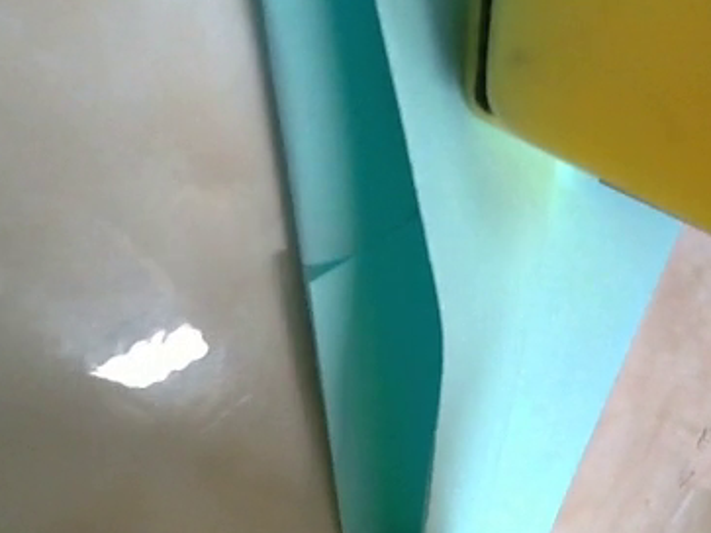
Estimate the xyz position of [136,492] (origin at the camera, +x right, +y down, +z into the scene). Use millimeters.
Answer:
(-17, 17, 59)

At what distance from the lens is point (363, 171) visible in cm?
6.6

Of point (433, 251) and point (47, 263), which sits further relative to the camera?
point (433, 251)

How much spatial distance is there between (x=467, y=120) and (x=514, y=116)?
1.2 cm

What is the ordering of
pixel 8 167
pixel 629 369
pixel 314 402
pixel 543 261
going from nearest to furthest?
pixel 8 167, pixel 314 402, pixel 543 261, pixel 629 369

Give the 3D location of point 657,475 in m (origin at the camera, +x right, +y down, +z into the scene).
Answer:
(0.064, 0.044, 0.156)

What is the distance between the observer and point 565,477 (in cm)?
11.8

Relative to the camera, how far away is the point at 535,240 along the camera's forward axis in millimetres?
89

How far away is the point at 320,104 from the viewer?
2.45 inches

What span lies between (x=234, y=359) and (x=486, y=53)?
3.2 centimetres

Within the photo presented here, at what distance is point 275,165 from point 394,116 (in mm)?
12

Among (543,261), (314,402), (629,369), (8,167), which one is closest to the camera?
(8,167)

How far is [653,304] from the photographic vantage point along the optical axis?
5.04 inches

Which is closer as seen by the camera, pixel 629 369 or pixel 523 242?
pixel 523 242

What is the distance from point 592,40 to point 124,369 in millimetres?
40

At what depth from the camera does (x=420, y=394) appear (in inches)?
3.14

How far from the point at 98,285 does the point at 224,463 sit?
2.0 centimetres

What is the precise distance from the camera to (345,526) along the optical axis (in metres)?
0.079

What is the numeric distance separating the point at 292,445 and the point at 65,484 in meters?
0.022

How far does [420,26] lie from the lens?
2.60 inches

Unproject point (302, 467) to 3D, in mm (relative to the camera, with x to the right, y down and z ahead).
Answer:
(-5, 19, 73)

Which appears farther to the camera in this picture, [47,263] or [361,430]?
[361,430]

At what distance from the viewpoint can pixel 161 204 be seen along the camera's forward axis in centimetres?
5.6
